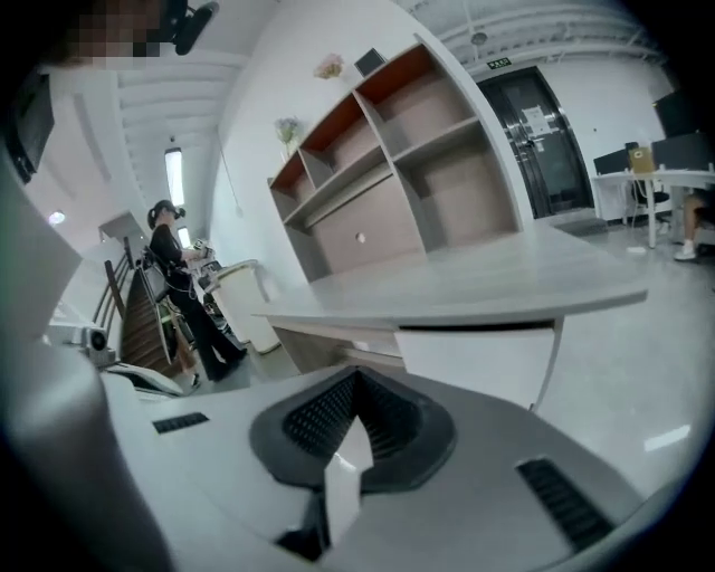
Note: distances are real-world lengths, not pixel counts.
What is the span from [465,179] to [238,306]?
5.358ft

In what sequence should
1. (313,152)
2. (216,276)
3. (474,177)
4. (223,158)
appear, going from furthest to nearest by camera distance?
(223,158) > (216,276) > (313,152) > (474,177)

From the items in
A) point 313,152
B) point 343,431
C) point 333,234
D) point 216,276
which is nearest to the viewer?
point 343,431

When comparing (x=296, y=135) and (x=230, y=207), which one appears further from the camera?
(x=230, y=207)

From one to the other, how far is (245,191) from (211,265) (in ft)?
4.830

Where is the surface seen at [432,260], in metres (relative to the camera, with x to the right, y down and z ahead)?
(0.169, -0.049, 0.352)

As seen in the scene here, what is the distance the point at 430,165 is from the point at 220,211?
2646 millimetres

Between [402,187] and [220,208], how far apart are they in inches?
100.52

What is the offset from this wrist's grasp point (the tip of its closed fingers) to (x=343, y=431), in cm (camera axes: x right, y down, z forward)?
(-0.1, 4.2, -2.0)

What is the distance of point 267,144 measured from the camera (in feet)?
2.889

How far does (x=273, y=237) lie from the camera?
121.6 centimetres

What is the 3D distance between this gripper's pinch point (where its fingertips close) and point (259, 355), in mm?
1419

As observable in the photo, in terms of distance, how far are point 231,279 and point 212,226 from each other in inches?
86.74

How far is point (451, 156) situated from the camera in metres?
0.364

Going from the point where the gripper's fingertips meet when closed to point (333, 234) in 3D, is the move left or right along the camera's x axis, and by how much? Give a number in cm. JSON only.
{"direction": "left", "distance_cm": 10.2}

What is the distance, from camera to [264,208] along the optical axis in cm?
115.8

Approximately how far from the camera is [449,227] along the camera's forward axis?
463mm

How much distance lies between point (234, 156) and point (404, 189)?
1836 millimetres

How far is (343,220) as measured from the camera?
2.309 ft

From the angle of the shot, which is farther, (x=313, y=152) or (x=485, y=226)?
(x=313, y=152)

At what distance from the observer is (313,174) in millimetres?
573

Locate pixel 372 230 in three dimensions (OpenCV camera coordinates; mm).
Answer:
(63, -205, 643)

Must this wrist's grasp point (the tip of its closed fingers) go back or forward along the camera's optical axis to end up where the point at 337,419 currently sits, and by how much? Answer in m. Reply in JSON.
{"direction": "back", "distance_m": 0.023}

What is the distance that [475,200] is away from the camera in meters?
0.384

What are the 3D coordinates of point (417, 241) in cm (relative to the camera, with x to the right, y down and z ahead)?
(20.8, -14.0, 54.8)

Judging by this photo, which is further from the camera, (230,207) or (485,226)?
(230,207)

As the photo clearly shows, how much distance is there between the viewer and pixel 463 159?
1.149 feet
